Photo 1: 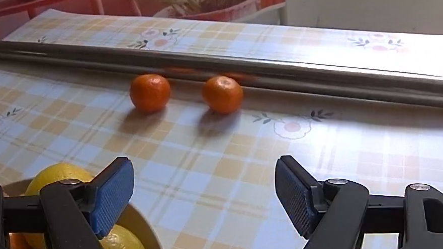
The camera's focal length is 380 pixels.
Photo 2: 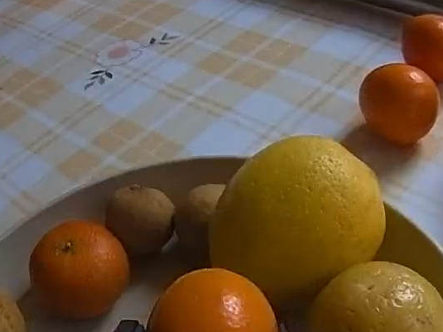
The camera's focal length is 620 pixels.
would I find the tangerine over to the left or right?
left

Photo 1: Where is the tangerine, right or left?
left

